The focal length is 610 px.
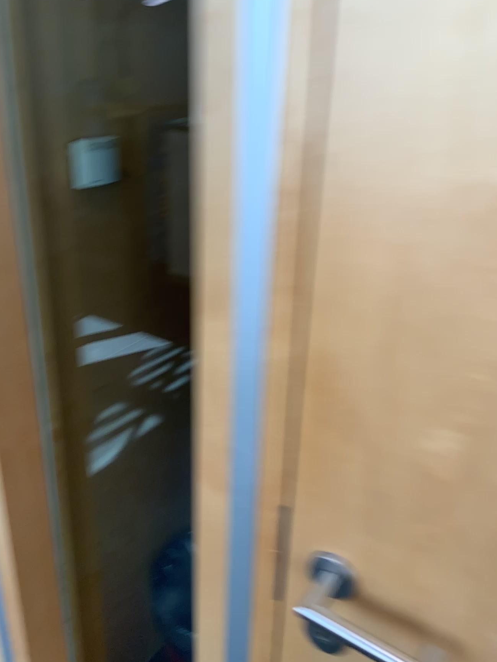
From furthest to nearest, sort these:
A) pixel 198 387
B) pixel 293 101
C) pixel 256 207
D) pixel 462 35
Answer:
1. pixel 198 387
2. pixel 256 207
3. pixel 293 101
4. pixel 462 35

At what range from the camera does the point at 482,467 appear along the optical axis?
1.73 feet

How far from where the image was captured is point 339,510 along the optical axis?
0.63m

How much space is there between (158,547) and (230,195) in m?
1.30

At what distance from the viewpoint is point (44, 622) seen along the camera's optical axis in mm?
1241

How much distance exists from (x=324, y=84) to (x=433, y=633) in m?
0.54

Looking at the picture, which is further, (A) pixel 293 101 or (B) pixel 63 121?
(B) pixel 63 121

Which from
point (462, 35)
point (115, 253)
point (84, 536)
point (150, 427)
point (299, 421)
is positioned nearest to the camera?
point (462, 35)

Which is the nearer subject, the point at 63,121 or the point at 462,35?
the point at 462,35

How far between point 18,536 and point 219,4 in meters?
1.06

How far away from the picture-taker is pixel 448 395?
0.52 m

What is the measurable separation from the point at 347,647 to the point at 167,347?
0.75 metres

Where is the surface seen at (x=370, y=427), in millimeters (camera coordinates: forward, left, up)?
(578, -115, -91)

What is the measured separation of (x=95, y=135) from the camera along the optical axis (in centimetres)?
105

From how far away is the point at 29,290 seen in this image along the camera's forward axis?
3.10 ft

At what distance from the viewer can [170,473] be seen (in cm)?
159

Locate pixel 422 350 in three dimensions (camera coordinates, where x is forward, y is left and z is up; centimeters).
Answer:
(52, -15, -2)

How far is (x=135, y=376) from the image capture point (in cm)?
117

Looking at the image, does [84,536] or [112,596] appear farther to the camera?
[112,596]

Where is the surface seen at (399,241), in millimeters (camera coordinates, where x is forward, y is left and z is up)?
(499, -124, 74)

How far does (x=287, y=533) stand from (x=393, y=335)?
287mm

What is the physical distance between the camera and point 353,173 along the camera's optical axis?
50cm

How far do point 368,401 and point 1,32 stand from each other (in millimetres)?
698
